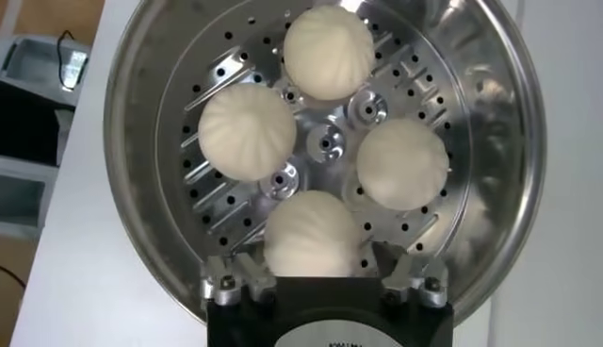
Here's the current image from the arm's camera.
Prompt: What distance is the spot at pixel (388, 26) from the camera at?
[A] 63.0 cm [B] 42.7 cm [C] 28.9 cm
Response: [C]

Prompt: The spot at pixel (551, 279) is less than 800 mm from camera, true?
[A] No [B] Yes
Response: [B]

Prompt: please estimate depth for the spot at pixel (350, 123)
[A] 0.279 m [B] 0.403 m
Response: [A]

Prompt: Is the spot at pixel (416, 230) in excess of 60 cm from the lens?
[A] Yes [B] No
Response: [B]

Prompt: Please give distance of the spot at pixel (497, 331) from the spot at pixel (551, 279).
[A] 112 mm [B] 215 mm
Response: [A]

